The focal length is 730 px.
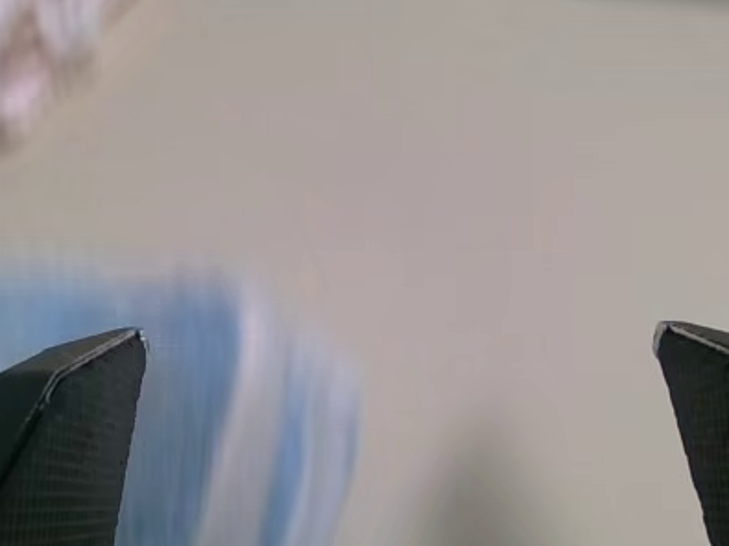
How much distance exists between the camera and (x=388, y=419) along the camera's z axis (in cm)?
15.5

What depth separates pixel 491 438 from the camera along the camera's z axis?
0.148 metres

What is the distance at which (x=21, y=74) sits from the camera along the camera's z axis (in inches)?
10.77

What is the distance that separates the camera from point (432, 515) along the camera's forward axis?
13.9cm

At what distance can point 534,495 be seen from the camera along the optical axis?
5.37 inches

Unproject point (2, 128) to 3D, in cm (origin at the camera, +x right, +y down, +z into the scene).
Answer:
(-13.7, -5.5, 27.2)

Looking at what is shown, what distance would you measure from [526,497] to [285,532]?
0.047m

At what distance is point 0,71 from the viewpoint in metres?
0.263

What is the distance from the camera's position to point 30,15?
275 millimetres

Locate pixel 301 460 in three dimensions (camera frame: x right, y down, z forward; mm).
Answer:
(-13, 39, 151)

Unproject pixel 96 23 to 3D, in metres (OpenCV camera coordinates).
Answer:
(-0.111, -0.104, 0.302)

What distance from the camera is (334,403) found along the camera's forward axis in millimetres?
159

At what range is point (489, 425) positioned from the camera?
15.0cm
